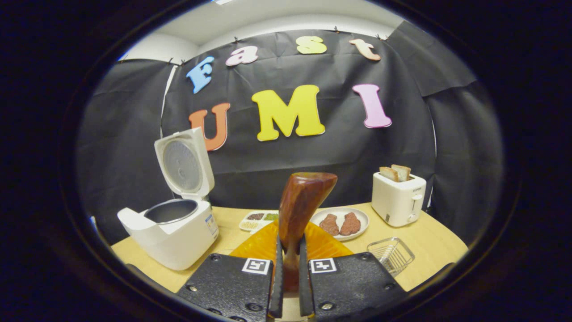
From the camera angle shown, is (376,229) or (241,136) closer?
(376,229)

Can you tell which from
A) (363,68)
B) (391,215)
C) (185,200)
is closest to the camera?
(391,215)

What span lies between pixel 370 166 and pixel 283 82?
0.713 meters

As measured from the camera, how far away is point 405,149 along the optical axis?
628 millimetres

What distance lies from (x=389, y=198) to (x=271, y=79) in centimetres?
87.2

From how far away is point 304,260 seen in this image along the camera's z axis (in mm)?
69

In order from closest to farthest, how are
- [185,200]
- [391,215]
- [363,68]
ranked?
[391,215], [185,200], [363,68]

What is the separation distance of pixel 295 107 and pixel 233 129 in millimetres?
372

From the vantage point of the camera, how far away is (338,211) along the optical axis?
1.731 ft

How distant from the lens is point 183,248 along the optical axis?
0.218 meters

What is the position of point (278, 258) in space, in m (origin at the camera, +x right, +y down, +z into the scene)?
(-0.006, 0.069, 0.073)

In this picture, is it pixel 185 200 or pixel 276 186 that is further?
pixel 276 186

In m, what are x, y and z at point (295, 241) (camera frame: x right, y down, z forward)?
(0.005, 0.066, 0.093)

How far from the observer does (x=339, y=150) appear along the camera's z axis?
700 mm

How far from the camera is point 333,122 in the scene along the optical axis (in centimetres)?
68.6

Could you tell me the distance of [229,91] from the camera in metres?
0.724

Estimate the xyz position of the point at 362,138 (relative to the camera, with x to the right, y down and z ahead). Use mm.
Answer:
(392, -151, 672)

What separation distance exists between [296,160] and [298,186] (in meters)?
0.658

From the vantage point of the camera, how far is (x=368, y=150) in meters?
0.674

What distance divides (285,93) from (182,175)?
0.667m

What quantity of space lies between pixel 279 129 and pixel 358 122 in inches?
16.59

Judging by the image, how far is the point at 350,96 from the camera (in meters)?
0.649
